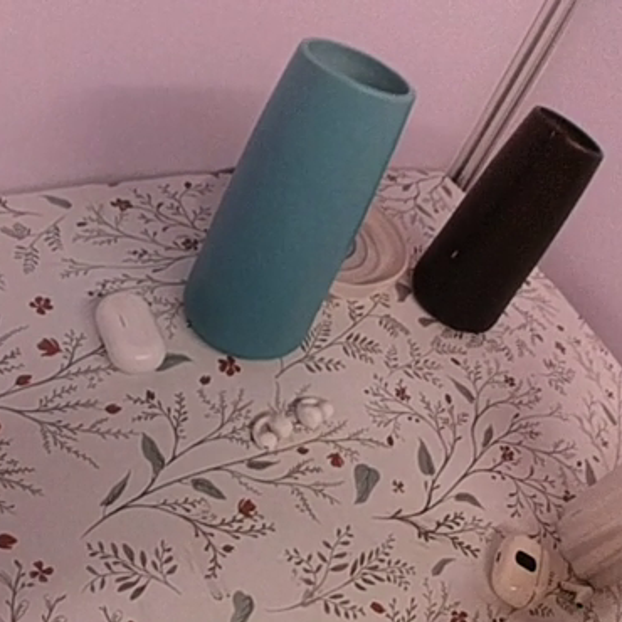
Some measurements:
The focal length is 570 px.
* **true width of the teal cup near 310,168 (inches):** 3.2
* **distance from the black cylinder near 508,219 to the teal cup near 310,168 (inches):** 8.9
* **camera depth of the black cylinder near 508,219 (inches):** 16.5
